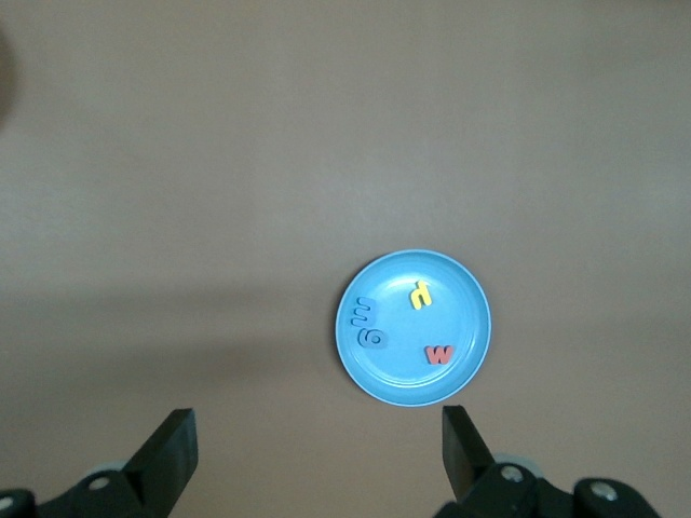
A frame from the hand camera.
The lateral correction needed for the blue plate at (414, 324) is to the right.
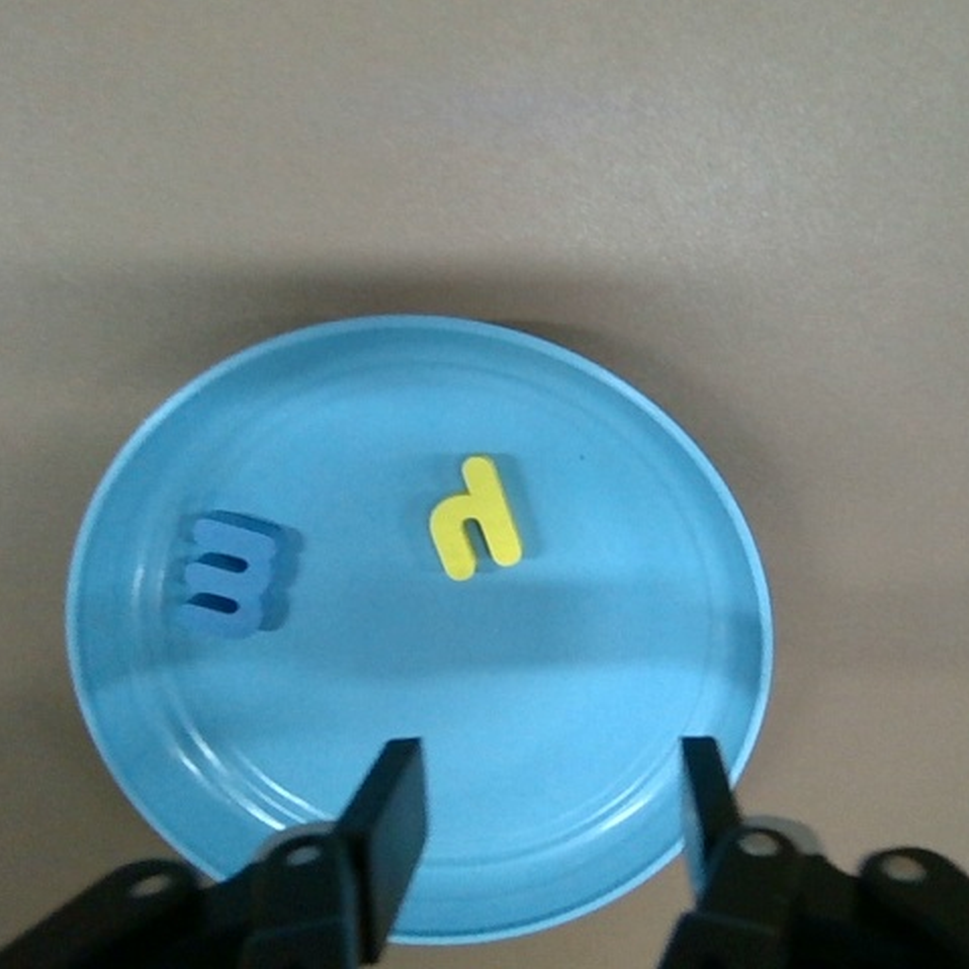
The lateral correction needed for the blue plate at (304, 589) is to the left.
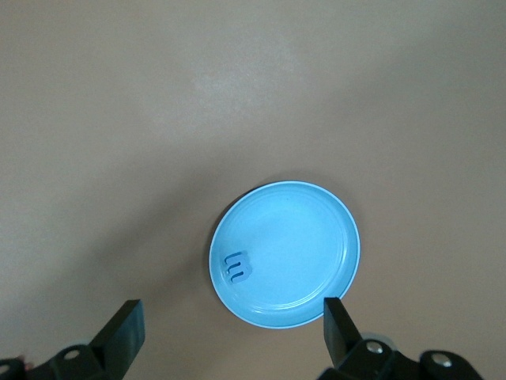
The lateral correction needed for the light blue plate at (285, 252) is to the right.
